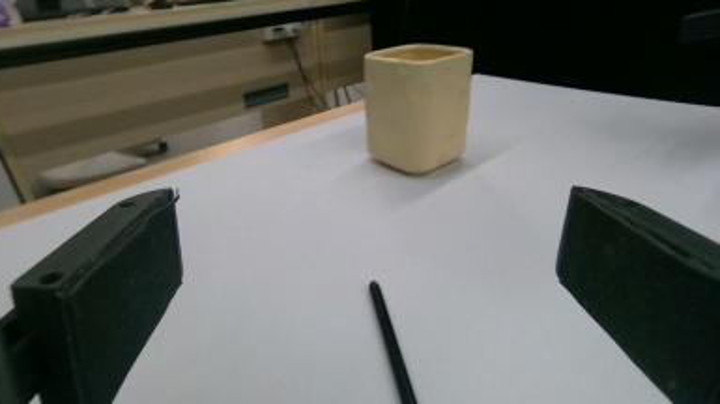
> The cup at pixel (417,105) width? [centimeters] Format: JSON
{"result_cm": 9.8}
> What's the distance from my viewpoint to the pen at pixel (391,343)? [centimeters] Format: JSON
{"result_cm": 21.7}
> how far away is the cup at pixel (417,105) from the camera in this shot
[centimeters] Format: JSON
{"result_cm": 35.7}
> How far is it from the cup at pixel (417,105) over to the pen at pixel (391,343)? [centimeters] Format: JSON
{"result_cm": 21.2}
